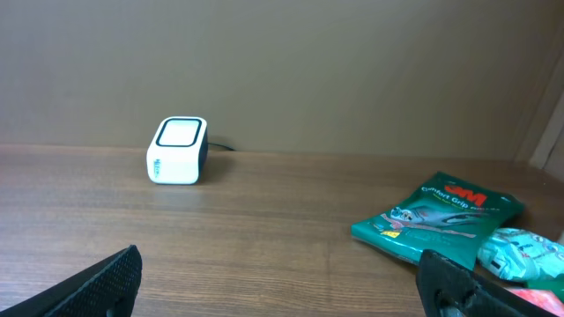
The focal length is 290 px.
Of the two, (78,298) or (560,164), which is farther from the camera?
(560,164)

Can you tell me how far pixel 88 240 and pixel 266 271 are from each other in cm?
23.9

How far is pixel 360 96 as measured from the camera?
0.594m

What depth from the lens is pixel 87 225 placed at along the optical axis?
398 millimetres

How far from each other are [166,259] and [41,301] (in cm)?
31.4

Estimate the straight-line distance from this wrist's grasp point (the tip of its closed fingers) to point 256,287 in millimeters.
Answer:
244

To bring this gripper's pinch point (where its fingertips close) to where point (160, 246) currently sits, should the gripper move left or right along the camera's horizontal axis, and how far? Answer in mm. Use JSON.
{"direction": "left", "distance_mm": 152}

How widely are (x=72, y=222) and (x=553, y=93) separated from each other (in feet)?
2.981

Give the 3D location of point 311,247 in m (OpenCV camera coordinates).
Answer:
(0.042, 0.117, 0.371)

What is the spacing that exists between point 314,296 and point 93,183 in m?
0.427

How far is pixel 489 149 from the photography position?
2.097 ft

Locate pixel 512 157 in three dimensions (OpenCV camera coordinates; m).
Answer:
(0.532, -0.001, 0.646)

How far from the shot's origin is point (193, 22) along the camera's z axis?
53.7cm

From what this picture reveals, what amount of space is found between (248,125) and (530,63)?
581 mm

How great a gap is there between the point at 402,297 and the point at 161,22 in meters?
0.587

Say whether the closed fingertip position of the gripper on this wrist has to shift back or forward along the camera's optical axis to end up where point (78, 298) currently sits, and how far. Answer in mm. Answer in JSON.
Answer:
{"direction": "back", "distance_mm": 29}

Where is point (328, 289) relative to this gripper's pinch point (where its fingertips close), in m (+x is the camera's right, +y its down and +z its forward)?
(0.054, 0.110, 0.218)

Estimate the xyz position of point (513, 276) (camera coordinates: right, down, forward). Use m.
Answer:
(0.257, 0.131, 0.311)

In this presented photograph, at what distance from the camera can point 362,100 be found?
598mm

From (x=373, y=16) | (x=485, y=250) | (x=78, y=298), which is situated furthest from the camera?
(x=373, y=16)

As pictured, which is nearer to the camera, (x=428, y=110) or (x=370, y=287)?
(x=370, y=287)

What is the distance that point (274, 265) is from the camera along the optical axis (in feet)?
1.124

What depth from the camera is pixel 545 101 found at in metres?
0.592

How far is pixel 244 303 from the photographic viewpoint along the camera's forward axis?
294 millimetres

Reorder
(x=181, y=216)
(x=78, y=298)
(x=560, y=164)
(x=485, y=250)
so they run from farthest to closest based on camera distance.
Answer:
(x=560, y=164) → (x=181, y=216) → (x=485, y=250) → (x=78, y=298)

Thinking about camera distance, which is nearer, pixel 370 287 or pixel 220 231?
pixel 370 287

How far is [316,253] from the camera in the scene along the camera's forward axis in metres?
0.363
